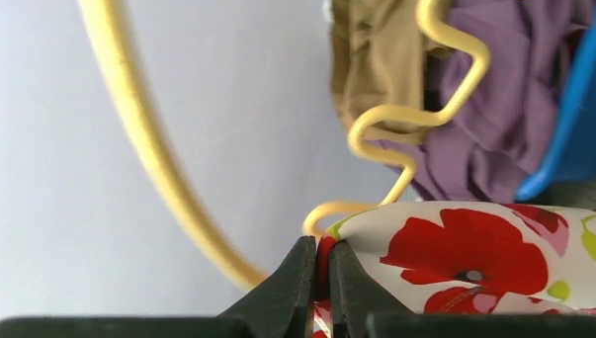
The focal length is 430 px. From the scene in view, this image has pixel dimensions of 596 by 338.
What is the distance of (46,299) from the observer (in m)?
0.67

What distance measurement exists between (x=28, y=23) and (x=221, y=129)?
0.27 metres

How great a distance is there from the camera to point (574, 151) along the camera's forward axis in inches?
15.33

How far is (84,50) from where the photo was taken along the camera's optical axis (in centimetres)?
58.8

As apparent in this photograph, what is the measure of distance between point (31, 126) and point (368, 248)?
591mm

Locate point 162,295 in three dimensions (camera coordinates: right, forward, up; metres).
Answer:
(-0.228, 0.732, -0.215)

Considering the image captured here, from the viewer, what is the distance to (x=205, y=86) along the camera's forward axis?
64.8 cm

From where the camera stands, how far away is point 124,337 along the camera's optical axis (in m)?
0.03

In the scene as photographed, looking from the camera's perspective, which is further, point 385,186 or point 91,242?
point 385,186

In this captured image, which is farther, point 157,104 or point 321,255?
point 157,104

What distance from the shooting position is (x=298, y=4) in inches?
25.66

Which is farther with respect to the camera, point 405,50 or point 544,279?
point 405,50

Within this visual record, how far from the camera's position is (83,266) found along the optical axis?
2.209ft

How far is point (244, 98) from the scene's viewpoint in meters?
0.67

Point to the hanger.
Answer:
[111, 59]

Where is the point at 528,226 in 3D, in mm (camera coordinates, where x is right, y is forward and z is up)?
(89, 157, -22)

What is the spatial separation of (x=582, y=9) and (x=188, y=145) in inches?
20.71

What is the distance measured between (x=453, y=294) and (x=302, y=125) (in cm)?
57.8
